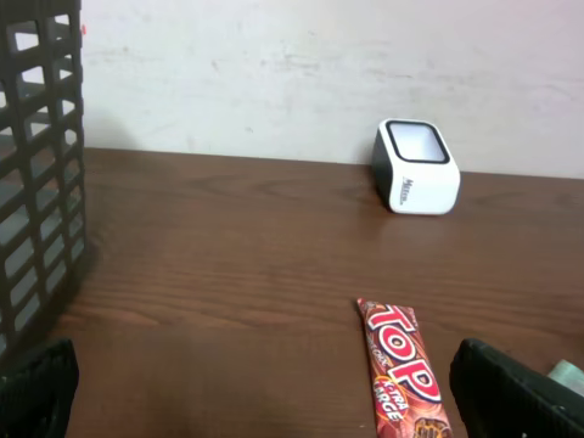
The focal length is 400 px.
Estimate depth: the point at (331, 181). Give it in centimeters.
About 57.4 centimeters
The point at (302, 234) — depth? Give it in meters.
About 0.449 meters
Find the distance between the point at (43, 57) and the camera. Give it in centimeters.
About 21.3 centimeters
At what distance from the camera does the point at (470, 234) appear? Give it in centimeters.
About 49.3 centimeters
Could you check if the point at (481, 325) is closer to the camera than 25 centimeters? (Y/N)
N
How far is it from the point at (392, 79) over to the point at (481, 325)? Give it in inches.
About 14.4 inches
